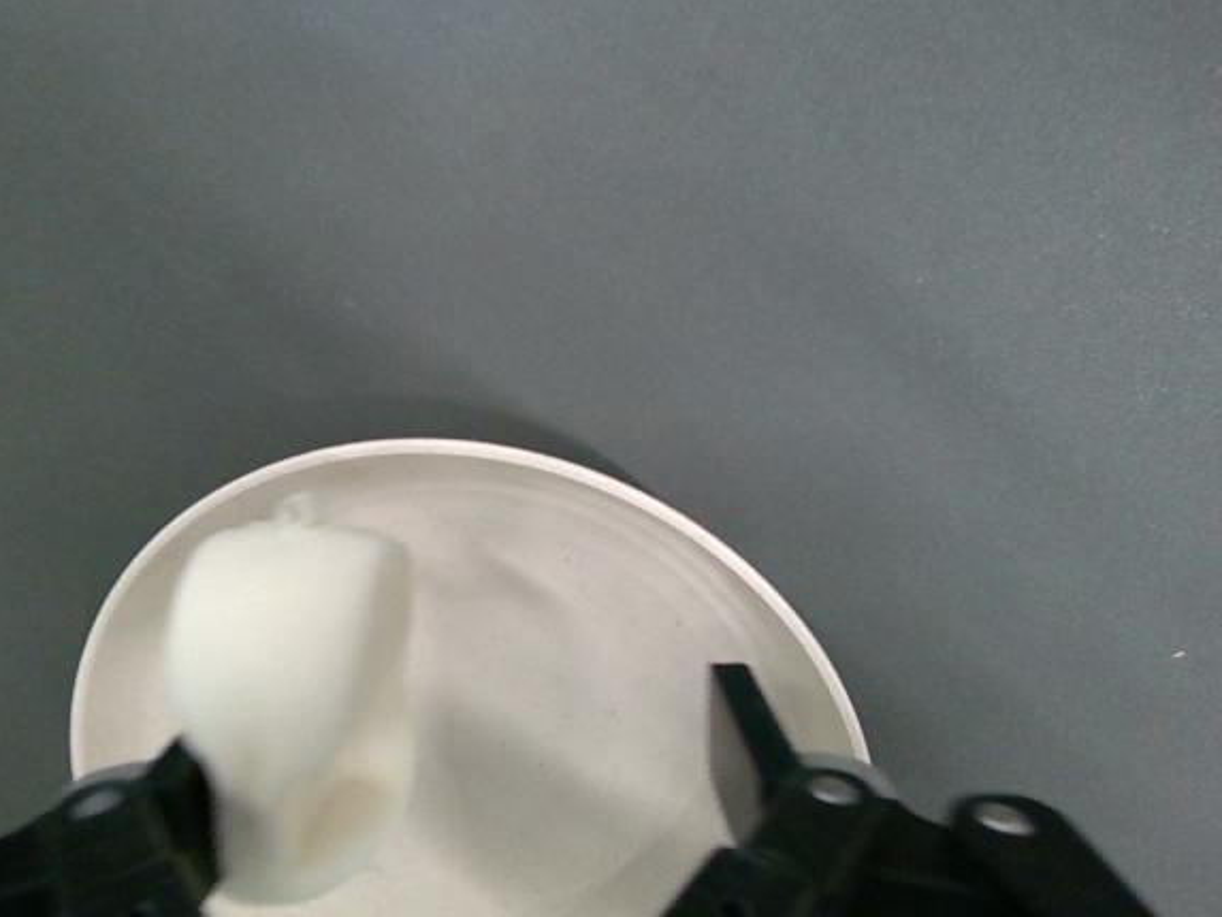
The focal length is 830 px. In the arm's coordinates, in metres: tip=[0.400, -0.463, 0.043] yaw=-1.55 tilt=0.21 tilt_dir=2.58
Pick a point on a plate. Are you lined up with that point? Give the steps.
Plate: at (579, 608)
Going straight down, the gripper lands at: (526, 612)
Offset right in the picture ≈ 0.013 m
Offset up in the picture ≈ 0.002 m
Picture right, in the arm's axes = (cos(yaw), sin(yaw)) = (cos(-1.55), sin(-1.55)) = (0.021, -1.000)
Picture up, in the arm's axes = (-sin(yaw), cos(yaw)) = (1.000, 0.021)
Move = offset right × picture right + offset up × picture up = 0.013 × (0.021, -1.000) + 0.002 × (1.000, 0.021) = (0.002, -0.013) m
Goal = tip + move = (0.400, -0.463) + (0.002, -0.013) = (0.402, -0.476) m
Length of the move = √(0.002² + (-0.013)²) = 0.013 m
Lined up (within 0.02 m)? 0.013 < 0.02, so yes
